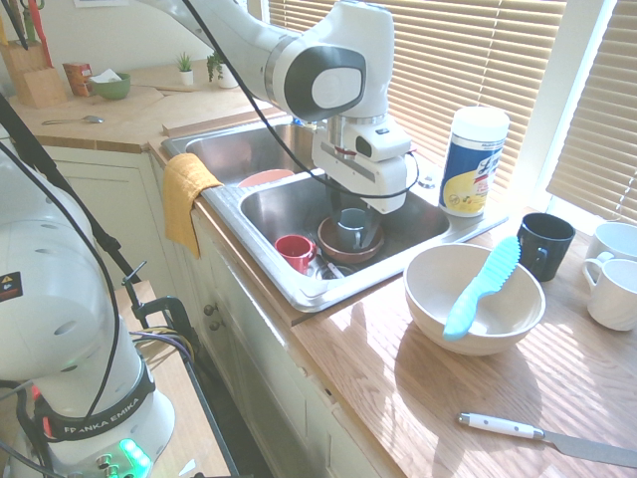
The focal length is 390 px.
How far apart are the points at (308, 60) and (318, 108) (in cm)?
5.2
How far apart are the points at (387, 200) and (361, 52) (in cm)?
19.0
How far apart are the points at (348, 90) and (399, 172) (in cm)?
13.3
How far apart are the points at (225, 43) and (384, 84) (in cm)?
20.5
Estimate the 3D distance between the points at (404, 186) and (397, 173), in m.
0.026
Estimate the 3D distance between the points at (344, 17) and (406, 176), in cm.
21.2
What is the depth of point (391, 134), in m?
0.524
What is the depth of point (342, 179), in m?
0.619
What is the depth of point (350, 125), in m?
0.527
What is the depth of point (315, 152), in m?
0.666
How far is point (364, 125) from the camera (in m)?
0.526
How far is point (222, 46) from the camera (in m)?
0.477
